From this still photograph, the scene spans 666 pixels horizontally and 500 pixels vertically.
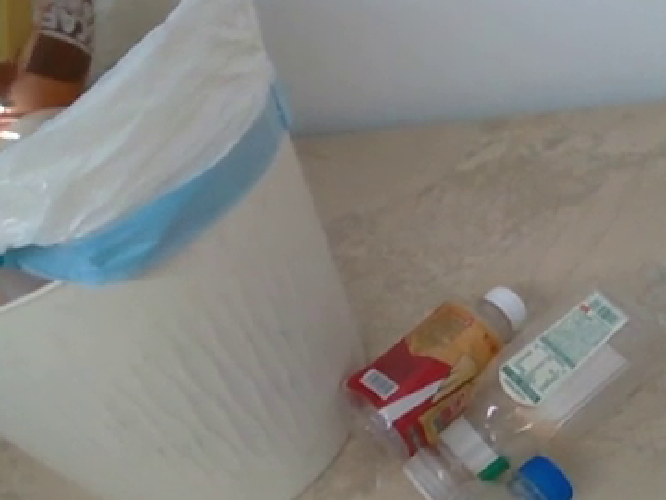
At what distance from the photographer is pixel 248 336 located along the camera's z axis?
36.3cm

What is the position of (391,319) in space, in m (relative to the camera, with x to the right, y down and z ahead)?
(0.044, 0.052, 0.544)

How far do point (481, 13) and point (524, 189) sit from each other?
15.3 cm

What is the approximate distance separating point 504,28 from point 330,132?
0.680 ft

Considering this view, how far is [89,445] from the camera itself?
365 millimetres

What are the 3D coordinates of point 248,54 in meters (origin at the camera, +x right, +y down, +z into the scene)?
(-0.037, -0.086, 0.330)

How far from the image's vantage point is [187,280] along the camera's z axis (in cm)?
31.5

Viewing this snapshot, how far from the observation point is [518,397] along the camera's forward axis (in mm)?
399

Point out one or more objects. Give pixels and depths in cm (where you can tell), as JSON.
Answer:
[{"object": "blue band", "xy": [143, 225]}, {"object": "white-green label", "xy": [559, 363], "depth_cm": 39.9}]

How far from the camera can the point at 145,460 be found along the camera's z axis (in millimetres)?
382

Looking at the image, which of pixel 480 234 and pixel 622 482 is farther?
pixel 480 234

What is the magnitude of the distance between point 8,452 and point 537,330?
423 millimetres

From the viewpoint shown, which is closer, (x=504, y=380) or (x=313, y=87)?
(x=504, y=380)

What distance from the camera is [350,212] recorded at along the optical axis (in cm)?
64.6

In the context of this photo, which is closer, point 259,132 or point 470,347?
point 259,132

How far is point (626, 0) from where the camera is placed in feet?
1.90

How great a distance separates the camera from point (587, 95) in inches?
25.57
